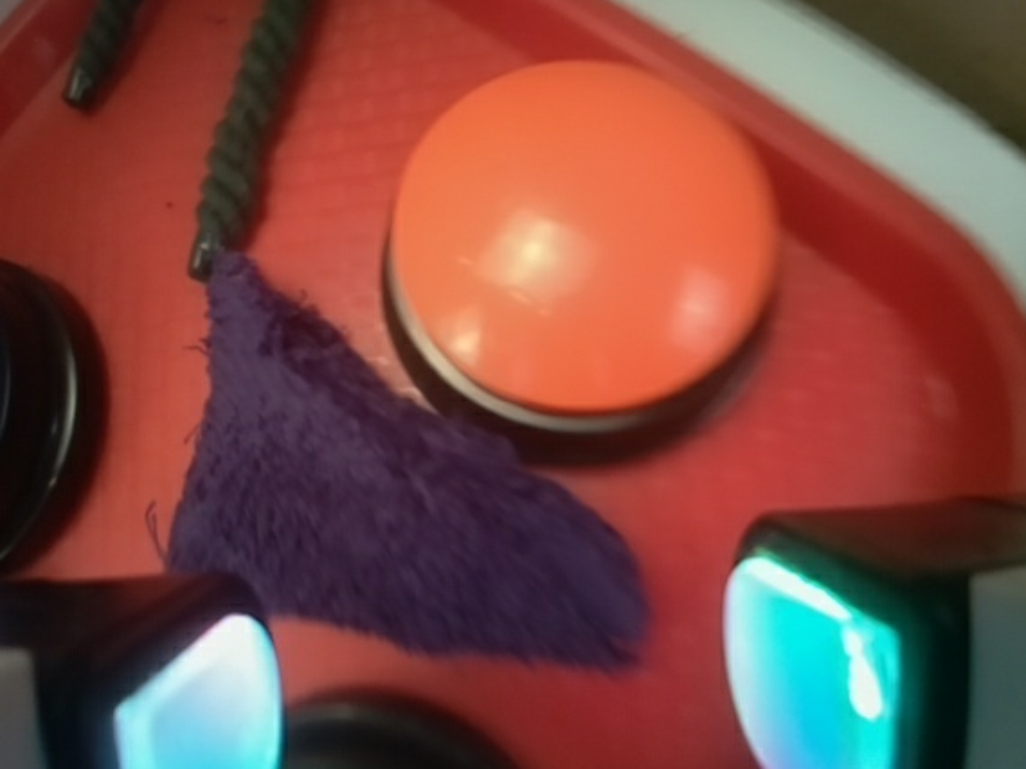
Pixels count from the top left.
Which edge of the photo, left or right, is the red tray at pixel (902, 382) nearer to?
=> Right.
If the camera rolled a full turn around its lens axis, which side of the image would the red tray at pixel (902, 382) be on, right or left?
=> Right.
